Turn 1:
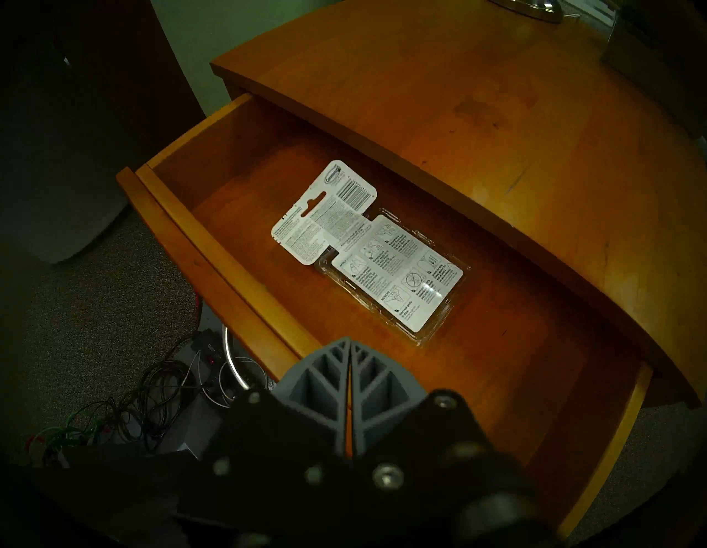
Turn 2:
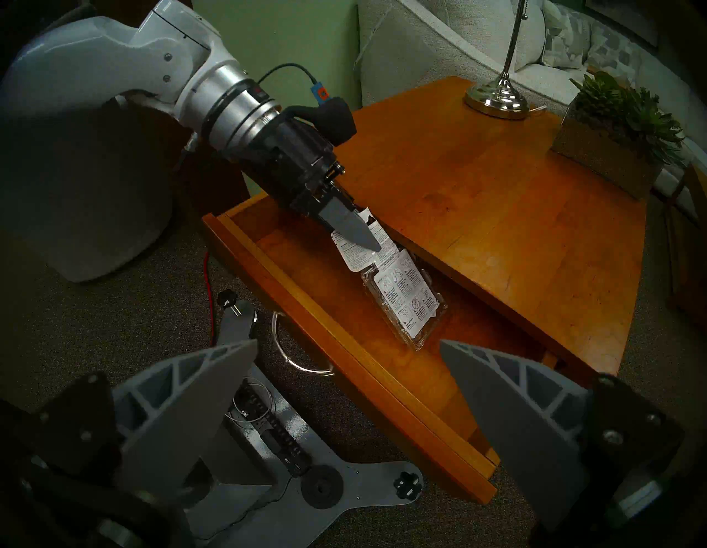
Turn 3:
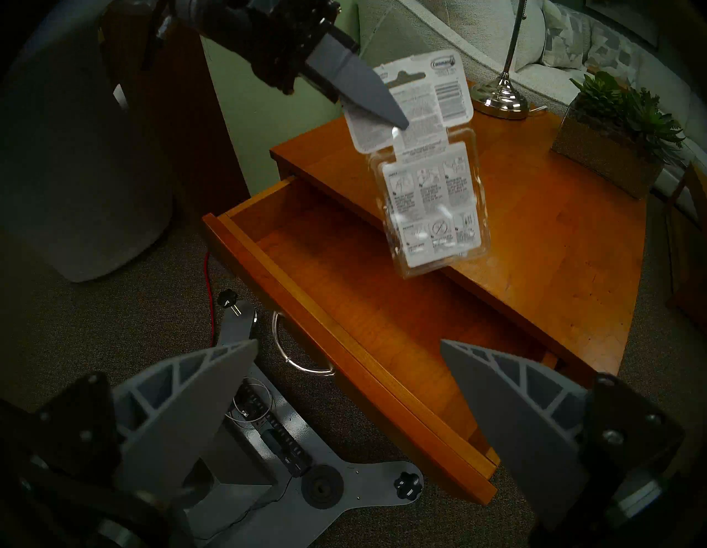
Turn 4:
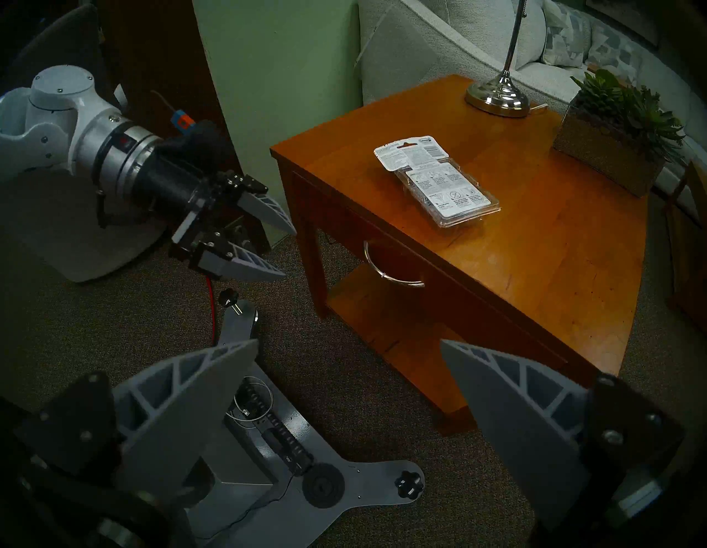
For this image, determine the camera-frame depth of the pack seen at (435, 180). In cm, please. Maybe 33.0 cm.
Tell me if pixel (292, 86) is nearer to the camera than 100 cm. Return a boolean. True
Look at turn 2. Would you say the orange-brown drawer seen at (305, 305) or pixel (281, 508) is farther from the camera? Pixel (281, 508) lies farther out.
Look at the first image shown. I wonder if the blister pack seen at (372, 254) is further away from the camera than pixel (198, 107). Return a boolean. False
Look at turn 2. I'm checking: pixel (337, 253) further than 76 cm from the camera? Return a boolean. False
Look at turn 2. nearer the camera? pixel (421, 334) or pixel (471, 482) Pixel (471, 482) sits closer.
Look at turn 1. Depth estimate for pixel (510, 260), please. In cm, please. Somewhere near 25.3 cm.
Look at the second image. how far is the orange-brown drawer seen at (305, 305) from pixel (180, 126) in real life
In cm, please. About 61.6 cm apart.
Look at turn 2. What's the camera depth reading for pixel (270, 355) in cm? Roughly 85.4 cm from the viewpoint.
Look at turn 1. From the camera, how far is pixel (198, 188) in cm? Roughly 29.1 cm from the viewpoint.
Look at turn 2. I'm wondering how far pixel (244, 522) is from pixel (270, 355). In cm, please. Close to 46.1 cm.
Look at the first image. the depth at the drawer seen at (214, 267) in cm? Around 18.3 cm.
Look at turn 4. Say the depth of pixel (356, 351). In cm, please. 85.7 cm or so.
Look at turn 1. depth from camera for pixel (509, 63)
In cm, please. Approximately 23.5 cm.
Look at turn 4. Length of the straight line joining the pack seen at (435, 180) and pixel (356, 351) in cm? Around 64.9 cm, point to point.
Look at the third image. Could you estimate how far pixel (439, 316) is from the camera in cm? Around 36.5 cm.
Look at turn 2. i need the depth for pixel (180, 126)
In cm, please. 59.5 cm from the camera.
